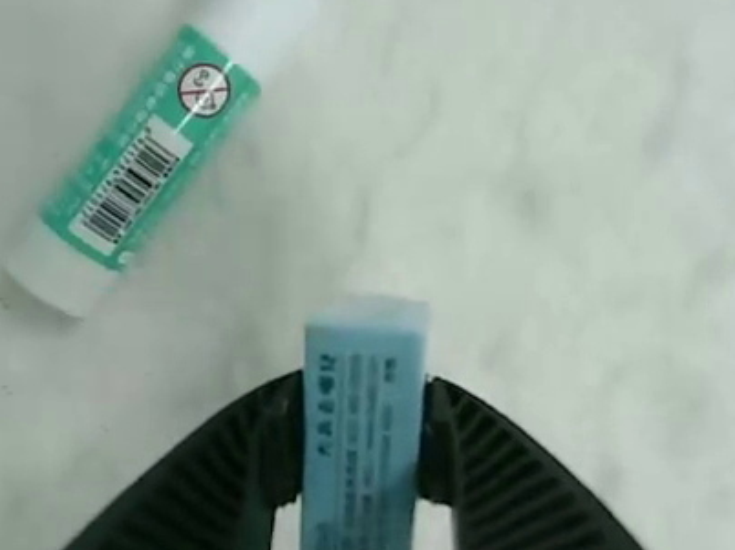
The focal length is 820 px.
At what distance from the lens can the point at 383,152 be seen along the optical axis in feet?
0.575

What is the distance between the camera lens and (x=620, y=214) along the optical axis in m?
0.172

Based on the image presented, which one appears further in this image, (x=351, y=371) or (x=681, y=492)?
(x=681, y=492)

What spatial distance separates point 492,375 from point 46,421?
9.6cm

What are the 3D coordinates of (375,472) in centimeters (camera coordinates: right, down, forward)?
(0.1, 3.0, 12.5)

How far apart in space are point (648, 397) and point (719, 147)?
0.055m

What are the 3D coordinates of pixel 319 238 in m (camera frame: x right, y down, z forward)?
(-0.010, -0.008, 0.176)

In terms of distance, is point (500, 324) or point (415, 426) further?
point (500, 324)

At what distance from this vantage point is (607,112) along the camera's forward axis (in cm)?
17.2

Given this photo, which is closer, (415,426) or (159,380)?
(415,426)

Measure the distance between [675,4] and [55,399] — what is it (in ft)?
0.511

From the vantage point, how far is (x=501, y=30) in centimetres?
17.3

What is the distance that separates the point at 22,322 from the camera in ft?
0.593

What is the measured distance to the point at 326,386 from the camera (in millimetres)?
124

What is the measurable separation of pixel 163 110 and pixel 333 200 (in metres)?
0.039

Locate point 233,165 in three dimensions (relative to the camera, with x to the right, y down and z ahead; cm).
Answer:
(-2.9, -2.3, 17.7)

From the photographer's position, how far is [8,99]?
0.181 meters

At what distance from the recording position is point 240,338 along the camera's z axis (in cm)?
17.7

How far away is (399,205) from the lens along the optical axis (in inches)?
6.89

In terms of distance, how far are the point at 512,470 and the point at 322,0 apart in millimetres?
111
